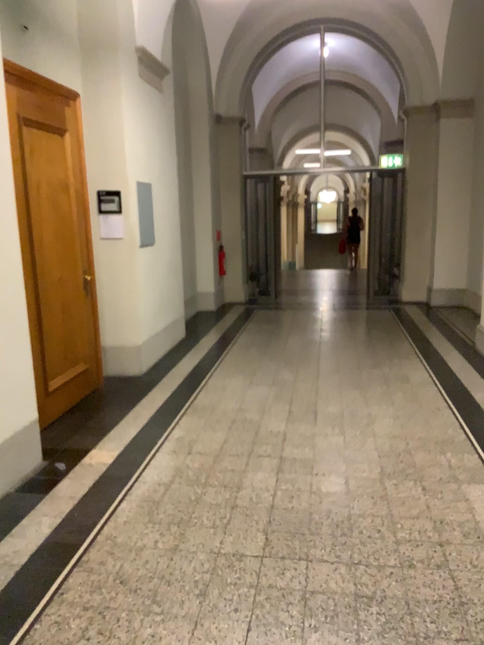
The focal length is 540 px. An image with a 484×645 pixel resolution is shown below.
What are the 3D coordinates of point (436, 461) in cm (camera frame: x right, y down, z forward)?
(117, 88, 326)

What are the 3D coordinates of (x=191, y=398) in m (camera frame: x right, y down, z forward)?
(-0.41, 0.69, 4.50)

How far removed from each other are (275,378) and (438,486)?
2.19 m

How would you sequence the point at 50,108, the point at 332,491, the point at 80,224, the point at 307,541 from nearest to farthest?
the point at 307,541
the point at 332,491
the point at 50,108
the point at 80,224

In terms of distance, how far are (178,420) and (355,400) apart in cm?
142

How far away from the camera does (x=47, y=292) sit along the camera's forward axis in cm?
396

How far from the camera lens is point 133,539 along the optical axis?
257 cm

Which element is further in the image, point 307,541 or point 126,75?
point 126,75

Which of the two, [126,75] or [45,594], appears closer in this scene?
[45,594]

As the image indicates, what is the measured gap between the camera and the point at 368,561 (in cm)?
236

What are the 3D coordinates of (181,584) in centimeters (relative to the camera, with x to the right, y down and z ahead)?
(-25, 112, 224)

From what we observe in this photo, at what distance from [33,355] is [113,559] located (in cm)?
138

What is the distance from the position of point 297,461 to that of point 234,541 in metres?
0.89

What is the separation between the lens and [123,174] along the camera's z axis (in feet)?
16.1

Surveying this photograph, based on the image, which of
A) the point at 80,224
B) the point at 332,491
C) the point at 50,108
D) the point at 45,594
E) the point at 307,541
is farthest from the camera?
the point at 80,224

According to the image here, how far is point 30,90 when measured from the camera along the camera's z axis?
12.0ft

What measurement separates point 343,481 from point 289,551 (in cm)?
72

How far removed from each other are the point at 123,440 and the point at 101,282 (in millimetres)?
1795

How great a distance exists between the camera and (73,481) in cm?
314

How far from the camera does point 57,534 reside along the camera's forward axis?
2.61m

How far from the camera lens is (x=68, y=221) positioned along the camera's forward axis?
4.28 metres

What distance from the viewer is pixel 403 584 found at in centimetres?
221
